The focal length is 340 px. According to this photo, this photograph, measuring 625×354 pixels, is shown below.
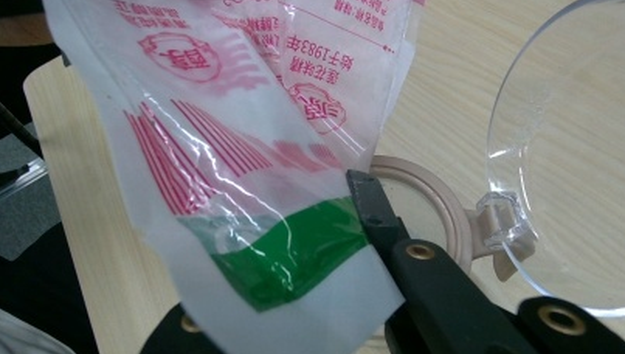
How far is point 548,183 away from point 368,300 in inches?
8.87

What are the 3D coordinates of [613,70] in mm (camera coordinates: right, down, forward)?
(239, -84, 264)

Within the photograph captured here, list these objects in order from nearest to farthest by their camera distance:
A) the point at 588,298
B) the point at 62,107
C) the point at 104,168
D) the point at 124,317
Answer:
the point at 588,298 < the point at 124,317 < the point at 104,168 < the point at 62,107

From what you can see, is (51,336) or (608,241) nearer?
(608,241)

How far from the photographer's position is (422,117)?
0.906ft

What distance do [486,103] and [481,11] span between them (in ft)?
0.375

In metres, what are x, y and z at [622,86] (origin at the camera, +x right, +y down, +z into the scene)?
(0.239, -0.070, 0.256)

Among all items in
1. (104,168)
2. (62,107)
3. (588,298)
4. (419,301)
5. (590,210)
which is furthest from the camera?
(62,107)

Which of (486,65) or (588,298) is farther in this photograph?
(486,65)

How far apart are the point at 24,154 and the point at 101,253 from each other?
4.069 ft

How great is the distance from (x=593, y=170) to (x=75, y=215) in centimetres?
40.8

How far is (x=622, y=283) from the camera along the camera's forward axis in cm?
19.5

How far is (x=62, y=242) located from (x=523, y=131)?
1.469 feet

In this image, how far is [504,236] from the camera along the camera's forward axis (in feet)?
0.405

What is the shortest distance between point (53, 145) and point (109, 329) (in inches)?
8.28

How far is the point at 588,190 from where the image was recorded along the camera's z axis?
0.223m

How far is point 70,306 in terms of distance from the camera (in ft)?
1.077

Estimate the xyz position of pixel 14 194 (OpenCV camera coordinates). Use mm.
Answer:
(-994, 60, 1122)

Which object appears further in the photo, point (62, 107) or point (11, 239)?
point (11, 239)

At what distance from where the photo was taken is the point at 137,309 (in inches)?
9.49

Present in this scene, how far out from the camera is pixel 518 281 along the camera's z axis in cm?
20.5

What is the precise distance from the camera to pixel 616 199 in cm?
21.7

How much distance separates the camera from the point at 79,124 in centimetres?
34.8
